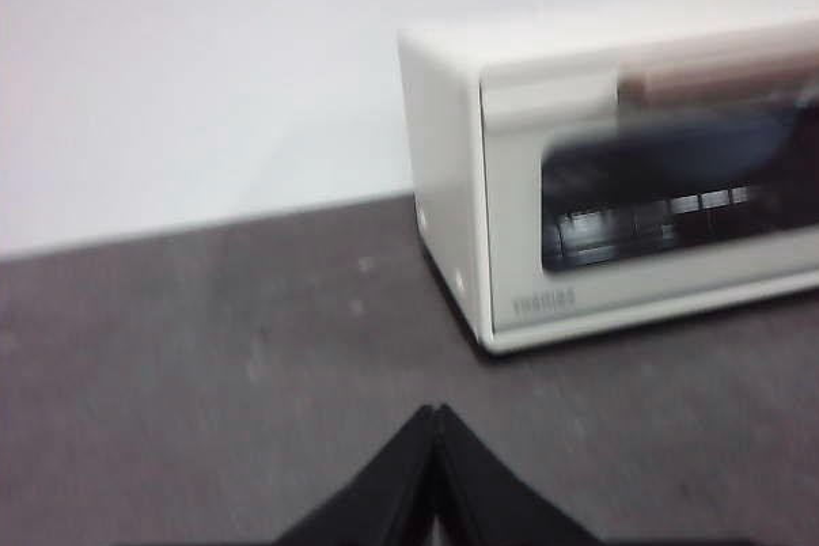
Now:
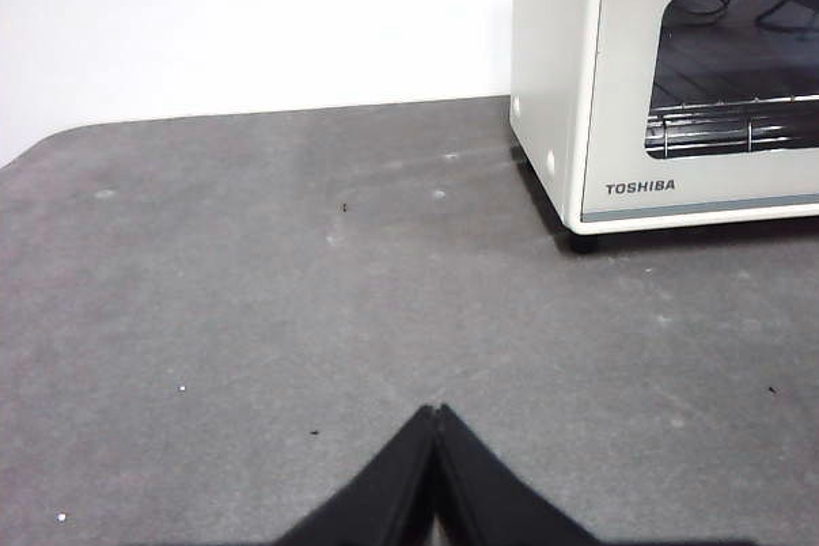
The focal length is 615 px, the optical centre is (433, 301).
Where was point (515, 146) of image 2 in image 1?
[425, 250]
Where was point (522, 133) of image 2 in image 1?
[430, 247]
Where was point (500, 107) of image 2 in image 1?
[407, 206]
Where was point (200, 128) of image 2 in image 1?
[107, 254]
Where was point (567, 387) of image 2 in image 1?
hidden
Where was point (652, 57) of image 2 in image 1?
[537, 192]
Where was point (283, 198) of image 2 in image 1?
[199, 328]
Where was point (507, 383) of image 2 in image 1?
hidden
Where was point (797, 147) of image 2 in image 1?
[676, 251]
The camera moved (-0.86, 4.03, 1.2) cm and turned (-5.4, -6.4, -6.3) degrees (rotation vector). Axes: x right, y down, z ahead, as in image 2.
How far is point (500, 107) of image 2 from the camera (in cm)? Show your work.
In image 1: (407, 206)
Lens distortion: small
With the camera's turn undone = (407, 206) rotated by (5.4, 6.4, 6.3) degrees = (490, 147)
Disparity in y = 147 − 107 = 40 px
Pixels from centre = 147 − 301 = -154 px
Depth = (focal length × move down − pixels from centre × move ahead) / disparity = (615 × 4.03 − (-154) × 1.2) / 40 = (2478.45 − (-184.8)) / 40 = 2663.25 / 40 = 66.6 cm
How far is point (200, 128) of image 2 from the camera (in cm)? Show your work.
In image 1: (107, 254)
Lens distortion: small
With the camera's turn undone = (107, 254) rotated by (5.4, 6.4, 6.3) degrees = (196, 168)
Disparity in y = 168 − 128 = 40 px
Pixels from centre = 168 − 301 = -133 px
Depth = (focal length × move down − pixels from centre × move ahead) / disparity = (615 × 4.03 − (-133) × 1.2) / 40 = (2478.45 − (-159.6)) / 40 = 2638.05 / 40 = 66.0 cm
